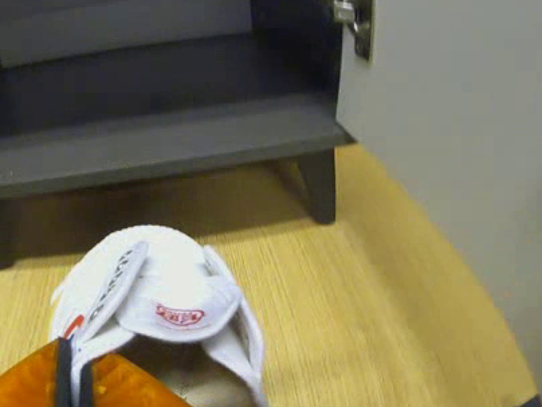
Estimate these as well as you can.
Q: distance camera the metal hinge seen at 357,16
Tell me briefly.
A: Close to 28 centimetres.
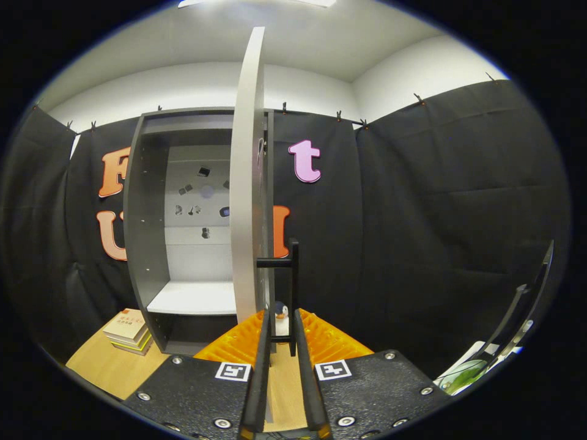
Q: distance camera the grey shoe cabinet seen at 145,201
Tell me briefly.
A: Close to 45 centimetres.
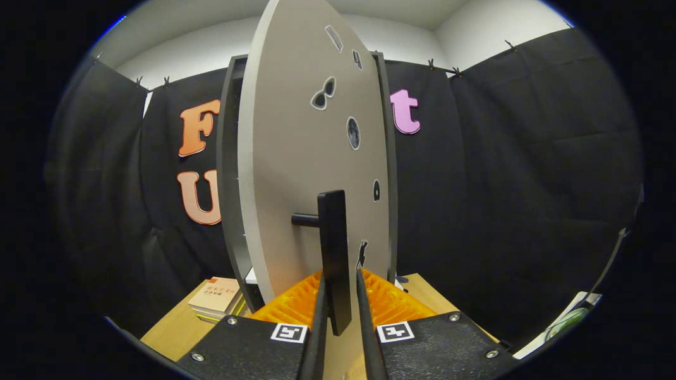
Q: distance camera point 244,289
Tell me briefly.
A: Close to 38 centimetres.
